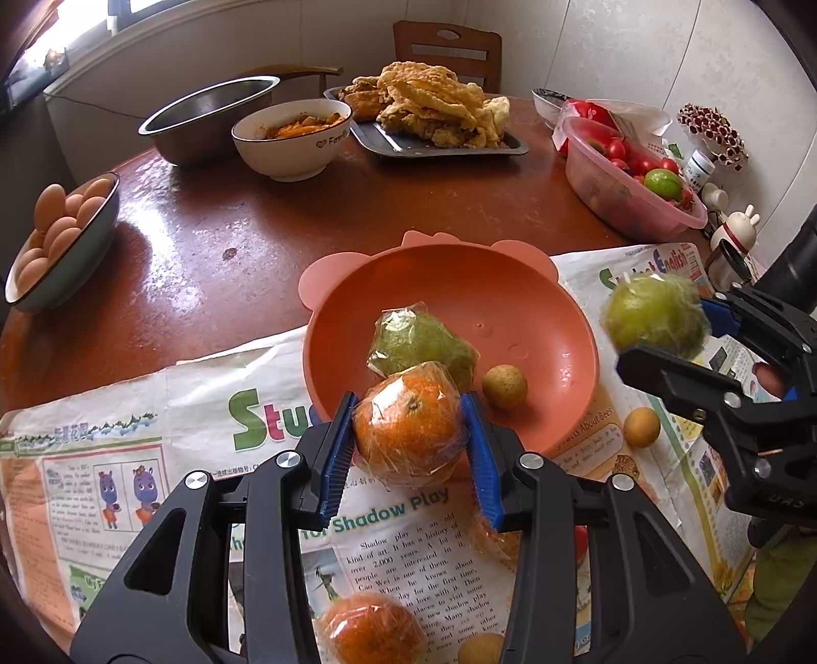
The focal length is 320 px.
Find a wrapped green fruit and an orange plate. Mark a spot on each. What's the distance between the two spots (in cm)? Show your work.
Wrapped green fruit: at (419, 345), depth ≈ 12.9 cm
Orange plate: at (542, 327), depth ≈ 18.2 cm
Gap in the image plane ≈ 7.8 cm
Depth gap = 18.2 - 12.9 = 5.3 cm
Distance = √(gap in the image plane² + depth gap²) = √(7.8² + 5.3²) = 9.4 cm
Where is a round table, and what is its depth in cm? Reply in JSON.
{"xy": [205, 230], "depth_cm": 21.8}
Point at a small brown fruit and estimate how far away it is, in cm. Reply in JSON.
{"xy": [504, 386], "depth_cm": 14.7}
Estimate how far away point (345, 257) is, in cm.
17.5
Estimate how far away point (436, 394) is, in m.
0.099
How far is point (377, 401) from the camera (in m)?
0.099
